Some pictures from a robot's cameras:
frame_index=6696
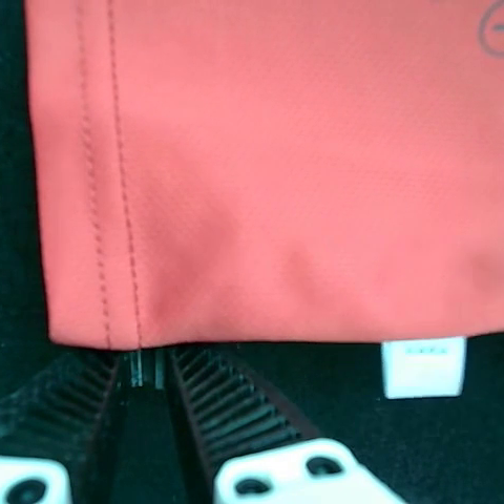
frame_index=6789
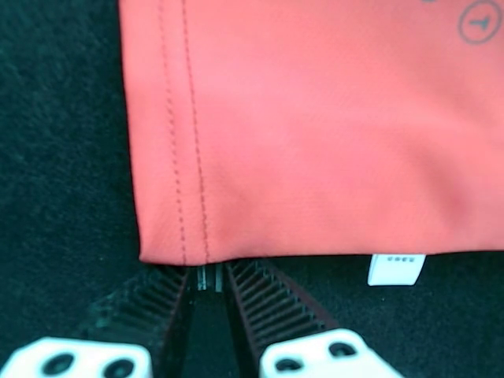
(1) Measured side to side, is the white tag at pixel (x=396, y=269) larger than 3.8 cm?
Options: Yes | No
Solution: No
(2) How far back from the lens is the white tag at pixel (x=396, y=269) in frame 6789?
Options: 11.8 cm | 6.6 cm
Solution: 11.8 cm
